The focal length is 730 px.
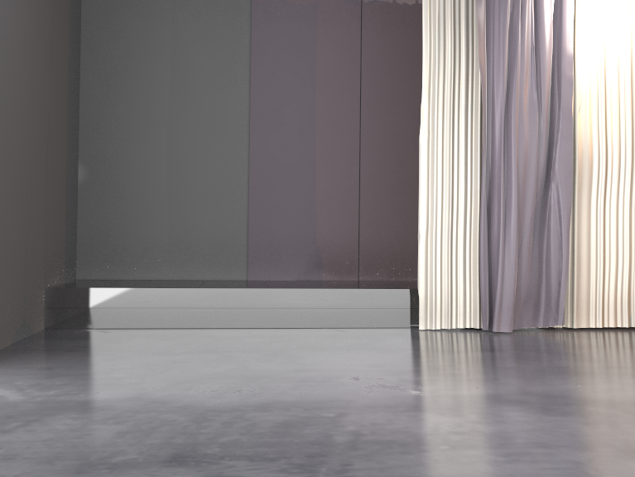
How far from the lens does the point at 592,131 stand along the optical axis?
18.6 ft

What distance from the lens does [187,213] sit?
21.3 ft

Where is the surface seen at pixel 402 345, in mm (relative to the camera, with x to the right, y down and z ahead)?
(546, 685, 4696)

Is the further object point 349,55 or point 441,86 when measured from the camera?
point 349,55

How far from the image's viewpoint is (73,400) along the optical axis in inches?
120

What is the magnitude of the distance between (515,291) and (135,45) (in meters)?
3.85

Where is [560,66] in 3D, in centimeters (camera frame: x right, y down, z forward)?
(184, -130, 550)

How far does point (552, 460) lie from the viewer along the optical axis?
2.28m

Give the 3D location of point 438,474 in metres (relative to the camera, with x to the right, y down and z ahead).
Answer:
(0.35, 0.68, 2.13)

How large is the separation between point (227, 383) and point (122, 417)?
73cm

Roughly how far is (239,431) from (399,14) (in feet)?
16.5

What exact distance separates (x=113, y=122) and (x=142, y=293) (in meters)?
1.79

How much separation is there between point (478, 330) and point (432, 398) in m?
2.53

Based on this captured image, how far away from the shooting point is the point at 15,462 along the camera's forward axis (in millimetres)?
2213

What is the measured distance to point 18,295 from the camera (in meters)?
4.72

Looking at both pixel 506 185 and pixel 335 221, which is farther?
pixel 335 221

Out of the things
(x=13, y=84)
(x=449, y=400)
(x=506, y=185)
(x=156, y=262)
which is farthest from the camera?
(x=156, y=262)

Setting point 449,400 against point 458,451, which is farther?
point 449,400

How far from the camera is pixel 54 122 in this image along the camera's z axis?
553 centimetres

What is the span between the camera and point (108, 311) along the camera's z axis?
5.41m

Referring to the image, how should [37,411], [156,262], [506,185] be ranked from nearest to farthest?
[37,411] → [506,185] → [156,262]

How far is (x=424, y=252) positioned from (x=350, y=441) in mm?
3168

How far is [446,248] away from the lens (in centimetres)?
553
